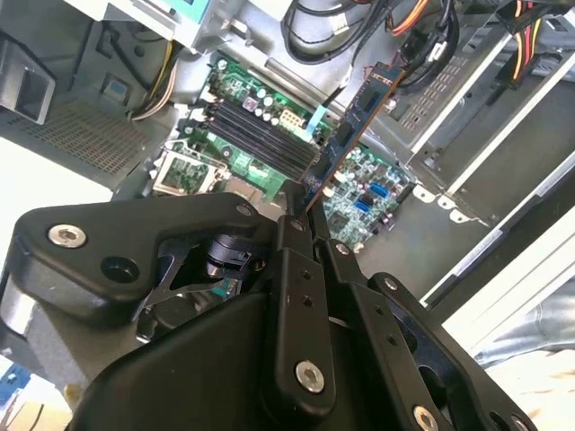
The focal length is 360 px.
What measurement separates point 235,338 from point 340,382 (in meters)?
0.02

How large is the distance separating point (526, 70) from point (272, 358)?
0.831 ft

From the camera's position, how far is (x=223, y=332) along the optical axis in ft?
0.24

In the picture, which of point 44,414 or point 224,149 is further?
point 44,414

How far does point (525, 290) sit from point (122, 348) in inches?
10.80

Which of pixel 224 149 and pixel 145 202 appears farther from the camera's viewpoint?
pixel 224 149

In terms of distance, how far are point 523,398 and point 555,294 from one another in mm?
289

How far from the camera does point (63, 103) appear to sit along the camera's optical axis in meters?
0.29

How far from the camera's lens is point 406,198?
39.5 cm

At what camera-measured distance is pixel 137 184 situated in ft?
1.08

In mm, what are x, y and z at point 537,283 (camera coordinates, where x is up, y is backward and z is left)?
(-48, -247, -176)

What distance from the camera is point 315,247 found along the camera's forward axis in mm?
129

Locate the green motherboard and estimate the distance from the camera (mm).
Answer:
[359,192], 394 mm

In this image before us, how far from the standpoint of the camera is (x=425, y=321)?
10.3 centimetres

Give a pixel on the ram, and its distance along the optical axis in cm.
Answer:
[359, 108], 13.8 cm

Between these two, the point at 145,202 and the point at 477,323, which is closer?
the point at 145,202

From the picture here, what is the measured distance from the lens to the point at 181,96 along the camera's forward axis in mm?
347

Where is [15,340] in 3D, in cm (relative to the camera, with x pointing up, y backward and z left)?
(-2.7, -7.7, 5.9)

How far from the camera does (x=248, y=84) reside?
1.103 feet
